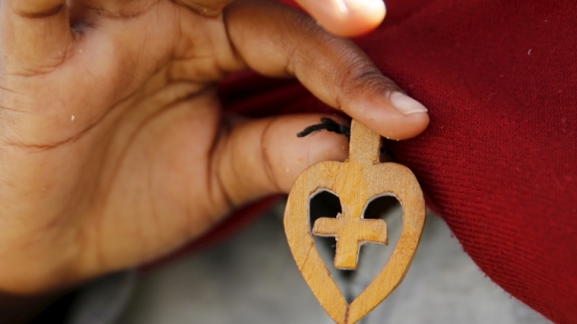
**Question:** I'm wondering whether the heart-shaped wooden pendant seen at (x=351, y=224) is less wide than 0.051 metres. Yes or no?
**Answer:** Yes

**Question:** I'd like the real length of the heart-shaped wooden pendant seen at (x=351, y=224), please. Use a full sentence.
**Answer:** The overall length of the heart-shaped wooden pendant seen at (x=351, y=224) works out to 0.054 metres.

**Question:** Estimate the distance between the camera and the heart-shaped wooden pendant seen at (x=351, y=224). Use a full sentence.
**Answer:** Measured from the camera, the heart-shaped wooden pendant seen at (x=351, y=224) is 0.278 metres away.

